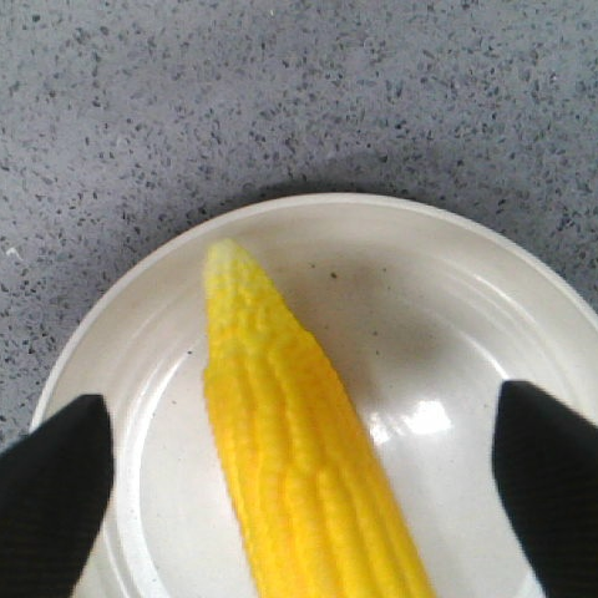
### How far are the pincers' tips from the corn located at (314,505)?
My estimate: 3.7 cm.

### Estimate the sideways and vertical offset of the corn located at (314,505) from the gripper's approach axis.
It's 0.4 cm right and 3.3 cm down.

